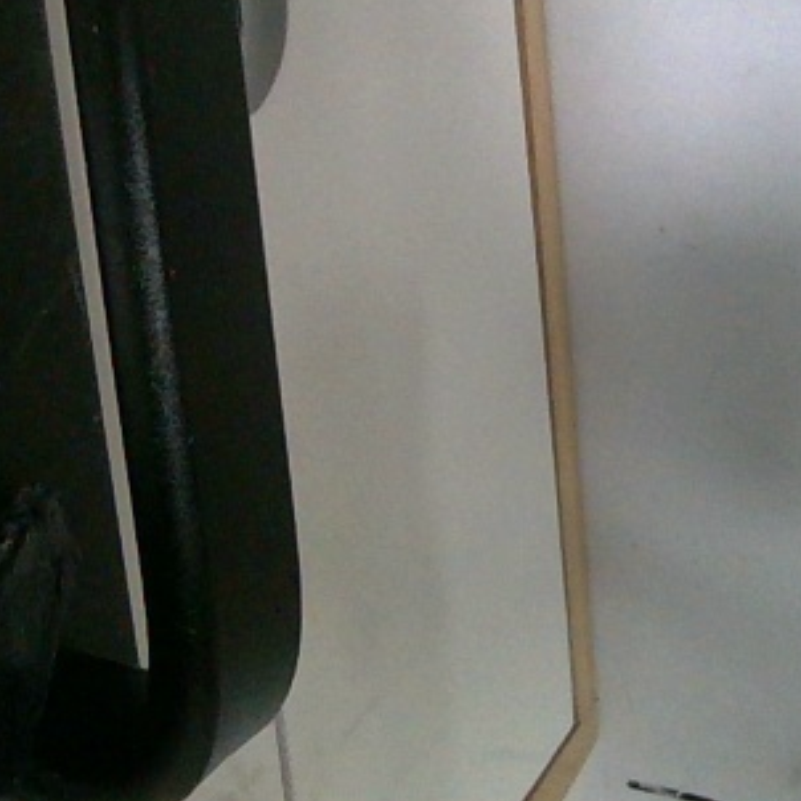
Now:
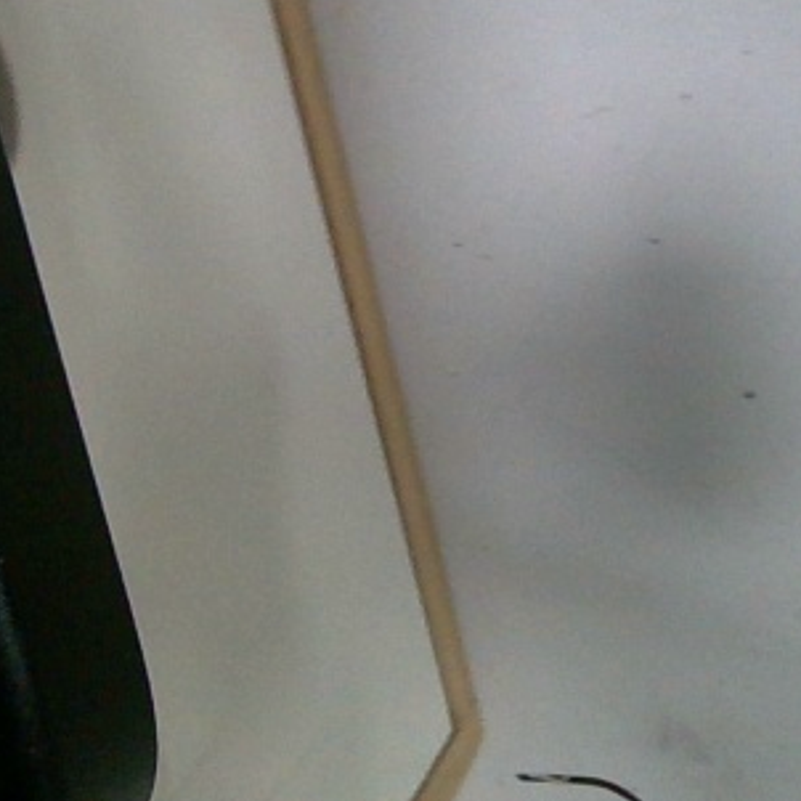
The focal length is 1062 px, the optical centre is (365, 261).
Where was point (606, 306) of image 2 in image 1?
out of view
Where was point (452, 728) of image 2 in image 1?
[573, 723]
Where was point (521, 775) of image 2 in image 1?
[632, 783]
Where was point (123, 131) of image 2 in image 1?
[369, 57]
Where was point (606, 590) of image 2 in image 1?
[758, 609]
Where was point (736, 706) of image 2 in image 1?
out of view
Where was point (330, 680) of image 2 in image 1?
[475, 653]
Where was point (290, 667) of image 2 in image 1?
[444, 633]
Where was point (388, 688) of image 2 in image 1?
[523, 671]
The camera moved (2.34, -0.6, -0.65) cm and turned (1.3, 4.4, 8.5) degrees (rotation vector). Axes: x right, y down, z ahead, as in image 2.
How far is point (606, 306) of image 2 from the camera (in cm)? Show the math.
In image 1: out of view, so can't triangulate
Estimated depth ≈ 22.1 cm
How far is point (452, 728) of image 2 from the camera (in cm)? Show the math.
In image 1: (573, 723)
Lens distortion: small
Without the rotation = (573, 723) rotated by (-1.3, -4.4, -8.5) degrees = (558, 715)
Shift in x = 558 - 452 = 106 px
Pixels from centre = 558 - 365 = 193 px
Depth = (focal length · move right - pixels from centre · move ahead) / shift = (1062 · 2.34 - 193 · (-0.65)) / 106 = (2485.08 - (-125.45)) / 106 = 2610.53 / 106 = 24.6 cm
